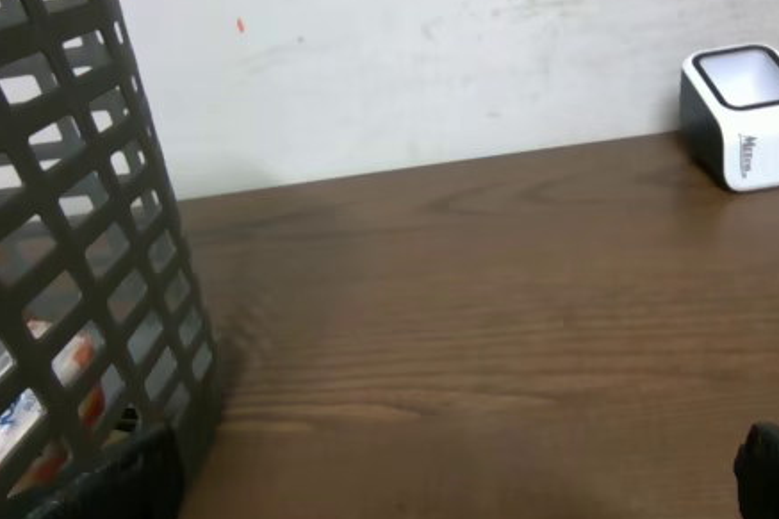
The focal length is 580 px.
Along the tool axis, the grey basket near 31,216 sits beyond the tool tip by 4 inches.
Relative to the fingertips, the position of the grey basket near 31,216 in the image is higher.
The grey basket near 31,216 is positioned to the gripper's left.
